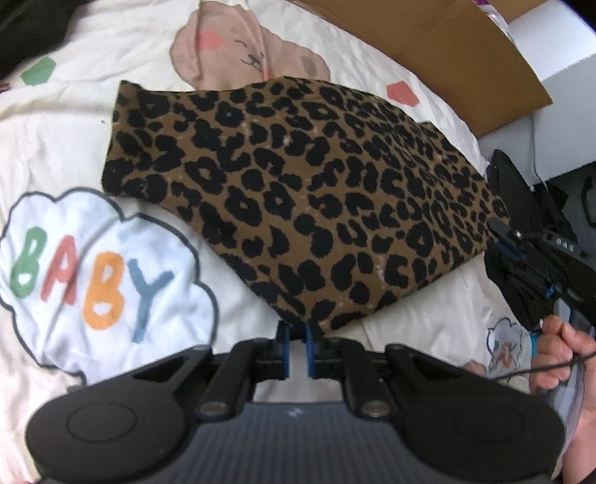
Need depth of the leopard-print cloth at [298, 200] from the camera. Use millimetres. Number only.
162
Could you estimate how far pixel [183, 175] is from the camera? Use millimetres. Number only.
132
Let me check the distance from the leopard-print cloth at [298, 200] to pixel [124, 305]. Use millimetres. Number only.
114
pixel [310, 395] vs pixel [464, 51], which is further away
pixel [464, 51]
Let me know the depth of pixel [354, 353]. Use millimetres. Number only.
90
Estimate the camera's range to pixel [124, 305]. Use millimetres. Number only.
111
